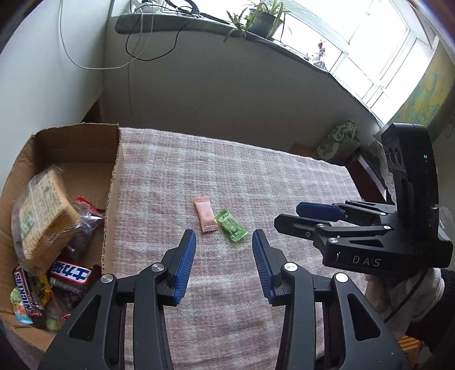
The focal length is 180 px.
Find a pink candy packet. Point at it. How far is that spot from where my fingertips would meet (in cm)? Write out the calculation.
Where the fingertips would meet: at (223, 234), depth ≈ 13.1 cm
Pink candy packet: at (202, 204), depth ≈ 22.9 cm
Ahead = object depth - fingertip depth = 22.9 - 13.1 = 9.8 cm
Right of the fingertips ≈ -2.8 cm
Down from the fingertips ≈ -1.4 cm
Total distance = √(ahead² + right² + down²) = √(9.8² + (-2.8)² + (-1.4)²) = 10.3 cm
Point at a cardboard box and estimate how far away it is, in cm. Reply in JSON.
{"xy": [87, 150], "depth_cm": 18.8}
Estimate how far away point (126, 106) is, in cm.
55.1
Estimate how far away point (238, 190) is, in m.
0.268
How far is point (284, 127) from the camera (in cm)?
77.9
